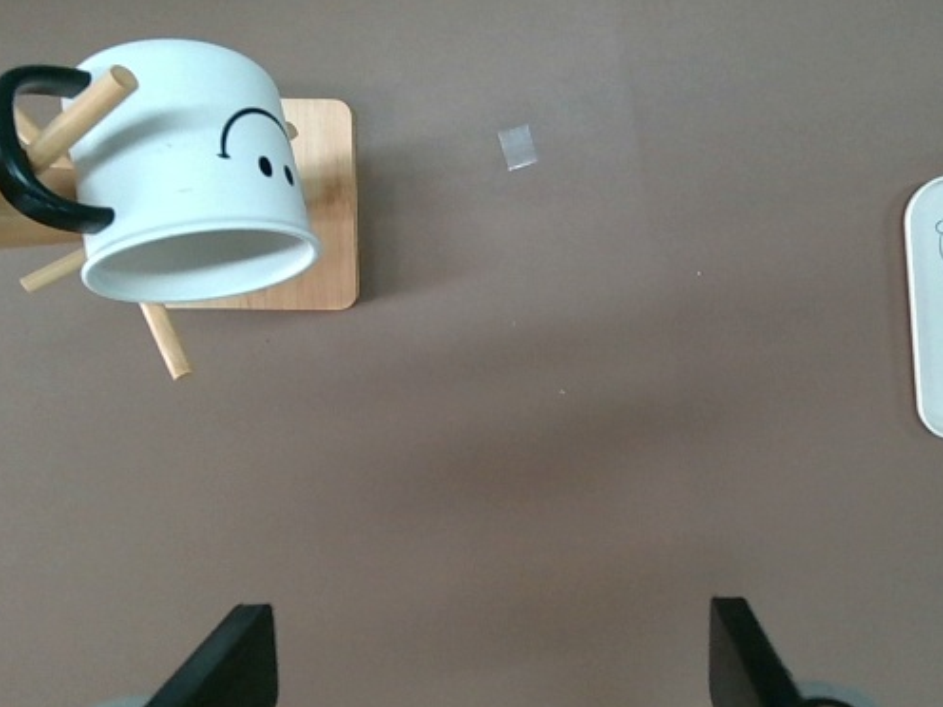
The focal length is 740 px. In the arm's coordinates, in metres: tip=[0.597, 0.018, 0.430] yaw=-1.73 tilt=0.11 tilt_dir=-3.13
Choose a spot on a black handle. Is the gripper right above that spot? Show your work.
Black handle: at (8, 160)
Going straight down, the gripper lands at: (520, 311)
Offset right in the picture: about -0.164 m
Offset up in the picture: about 0.106 m
Picture right, in the arm's axes = (cos(yaw), sin(yaw)) = (cos(-1.73), sin(-1.73)) = (-0.159, -0.987)
Picture up, in the arm's axes = (-sin(yaw), cos(yaw)) = (0.987, -0.159)
Move = offset right * picture right + offset up * picture up = -0.164 * (-0.159, -0.987) + 0.106 * (0.987, -0.159) = (0.131, 0.145) m
New position = tip + move = (0.597, 0.018) + (0.131, 0.145) = (0.728, 0.163) m
Distance to move = sqrt(0.131^2 + 0.145^2) = 0.195 m
Lined up (within 0.02 m)? 0.195 >= 0.02, so no
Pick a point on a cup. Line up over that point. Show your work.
Cup: at (189, 208)
Going straight down, the gripper lands at: (520, 311)
Offset right in the picture: about -0.119 m
Offset up in the picture: about 0.089 m
Picture right, in the arm's axes = (cos(yaw), sin(yaw)) = (cos(-1.73), sin(-1.73)) = (-0.159, -0.987)
Picture up, in the arm's axes = (-sin(yaw), cos(yaw)) = (0.987, -0.159)
Move = offset right * picture right + offset up * picture up = -0.119 * (-0.159, -0.987) + 0.089 * (0.987, -0.159) = (0.107, 0.103) m
New position = tip + move = (0.597, 0.018) + (0.107, 0.103) = (0.704, 0.121) m
Distance to move = sqrt(0.107^2 + 0.103^2) = 0.149 m
Lined up to begin with (within 0.02 m)? 0.149 >= 0.02, so no
